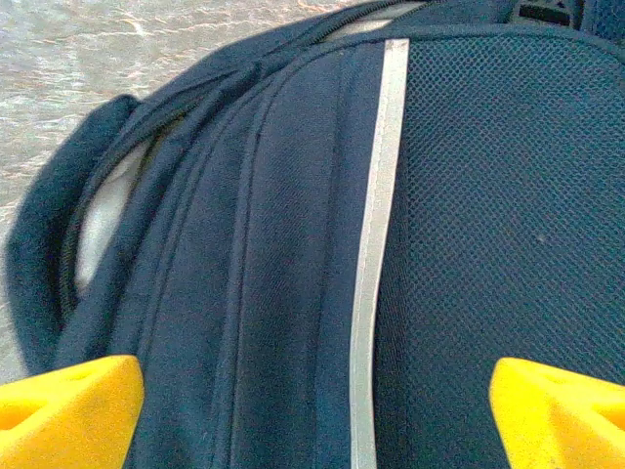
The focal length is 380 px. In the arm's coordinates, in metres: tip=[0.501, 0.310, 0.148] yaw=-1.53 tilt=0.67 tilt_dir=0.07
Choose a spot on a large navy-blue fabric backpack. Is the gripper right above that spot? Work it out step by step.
Large navy-blue fabric backpack: pixel (294, 245)
Going straight down, the gripper lands at: (320, 358)
Error right in the image ≈ -0.009 m
Error up in the image ≈ 0.038 m
Image right, in the arm's axes = (cos(yaw), sin(yaw)) = (cos(-1.53), sin(-1.53)) = (0.041, -0.999)
Image up, in the arm's axes = (-sin(yaw), cos(yaw)) = (0.999, 0.041)
Move = error right · image right + error up · image up = -0.009 · (0.041, -0.999) + 0.038 · (0.999, 0.041) = (0.038, 0.011) m
New position = tip + move = (0.501, 0.310) + (0.038, 0.011) = (0.539, 0.321) m
Distance to move = √(0.038² + 0.011²) = 0.040 m
Lined up (within 0.02 m)? 0.040 ≥ 0.02, so no
